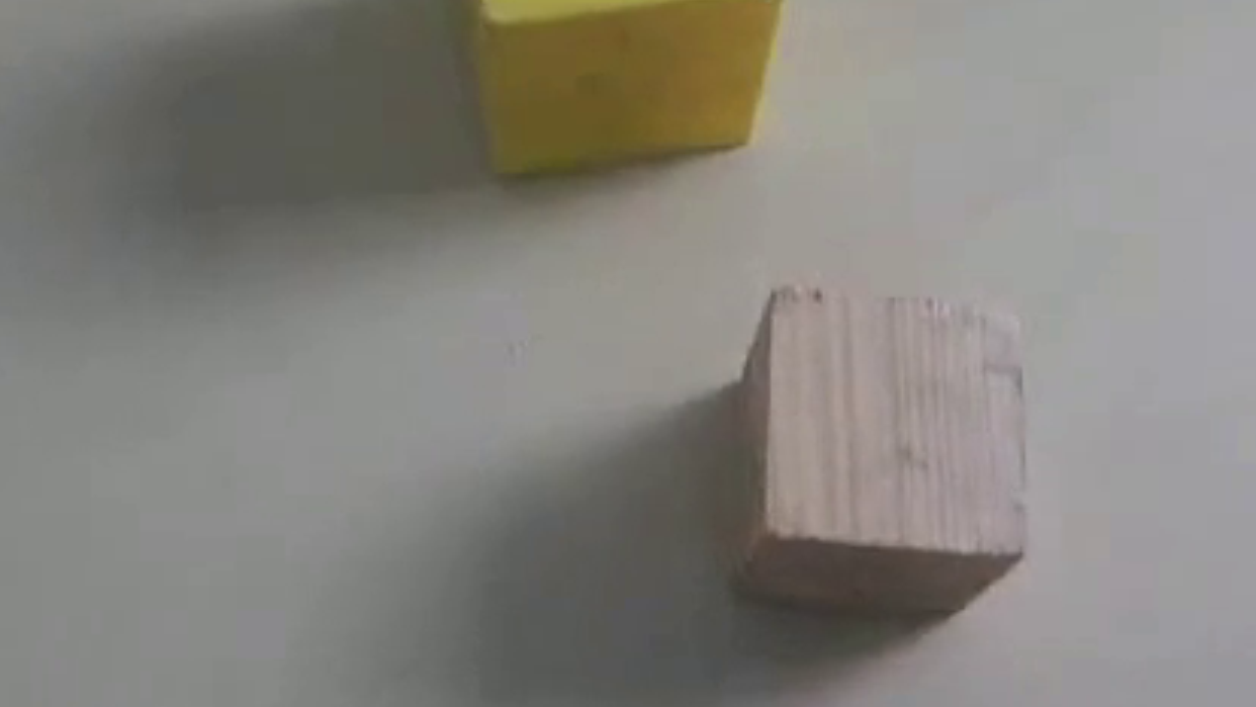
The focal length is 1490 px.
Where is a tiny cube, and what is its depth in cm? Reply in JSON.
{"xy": [881, 405], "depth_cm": 28.1}
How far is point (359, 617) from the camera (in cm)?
30.1
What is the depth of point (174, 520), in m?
0.30
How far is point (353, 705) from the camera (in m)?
0.29
